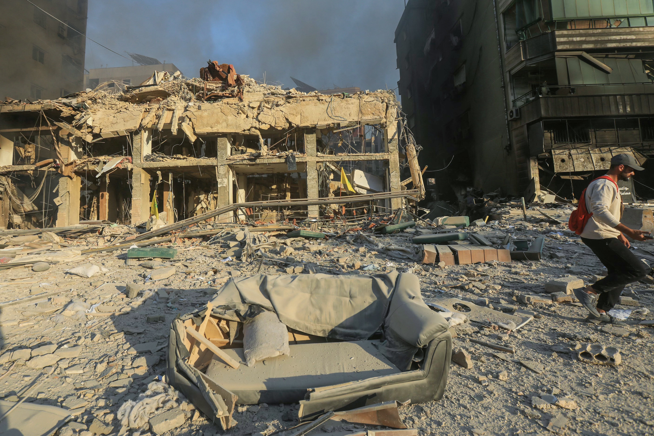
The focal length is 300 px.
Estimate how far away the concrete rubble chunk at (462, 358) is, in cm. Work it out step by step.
Edges: (453, 353), (473, 365)
Actual size: about 19.9 cm
Size in the image = sqrt((473 - 453)^2 + (365 - 353)^2) = 23 px
Depth = focal length * actual size / size in the image = 300 * 19.9 / 23 = 259.6 cm
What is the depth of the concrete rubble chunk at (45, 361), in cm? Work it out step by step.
Edges: (27, 366), (58, 356)
Actual size: about 29.9 cm
Size in the image = sqrt((58 - 27)^2 + (366 - 356)^2) = 33 px
Depth = focal length * actual size / size in the image = 300 * 29.9 / 33 = 271.8 cm
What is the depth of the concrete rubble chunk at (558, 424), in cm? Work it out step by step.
Edges: (562, 414), (552, 432)
Actual size: about 12.1 cm
Size in the image = sqrt((562 - 552)^2 + (432 - 414)^2) = 21 px
Depth = focal length * actual size / size in the image = 300 * 12.1 / 21 = 172.9 cm
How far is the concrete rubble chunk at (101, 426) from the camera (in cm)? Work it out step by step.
Edges: (91, 424), (109, 433)
Actual size: about 13.3 cm
Size in the image = sqrt((109 - 91)^2 + (433 - 424)^2) = 20 px
Depth = focal length * actual size / size in the image = 300 * 13.3 / 20 = 199.5 cm
